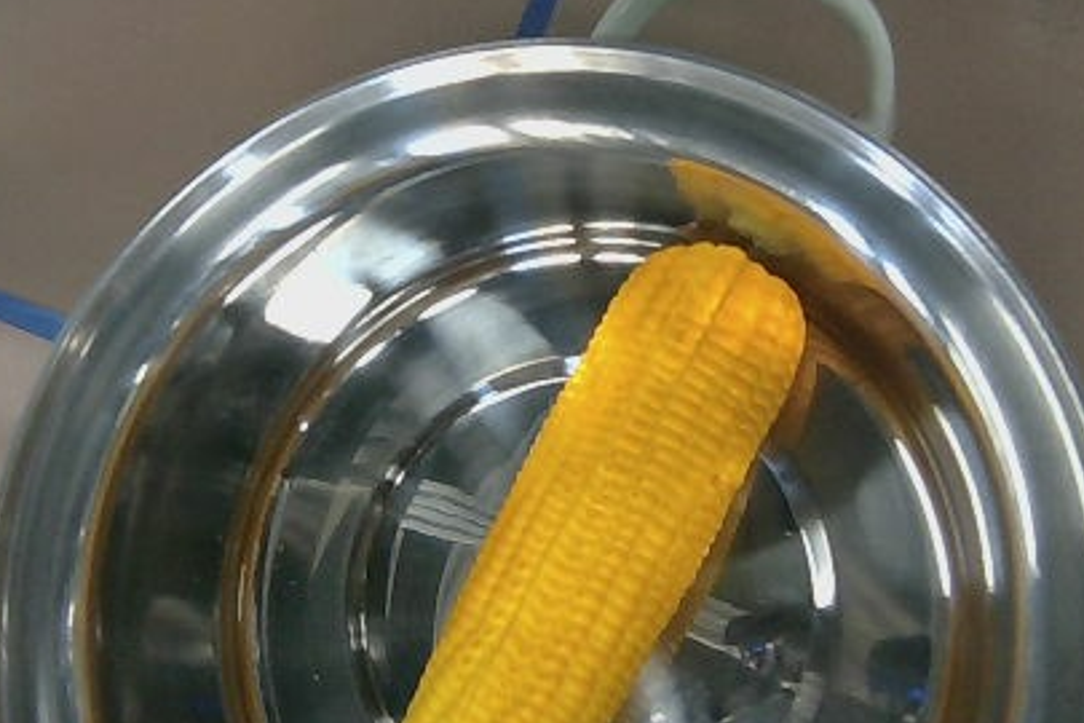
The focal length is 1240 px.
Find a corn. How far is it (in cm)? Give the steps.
Pixel: (595, 547)
Endpoints: (478, 557), (652, 647)
Span in pixels = sqrt((652 - 478)^2 + (647 - 557)^2) = 196 px
Physical span: about 4.6 cm
Depth = focal length * physical span / span in pixels = 1240 * 4.6 / 196 = 29.1 cm
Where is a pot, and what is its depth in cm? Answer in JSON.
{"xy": [282, 421], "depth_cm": 34.1}
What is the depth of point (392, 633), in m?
0.346
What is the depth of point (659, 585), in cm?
28.7
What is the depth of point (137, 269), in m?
0.296
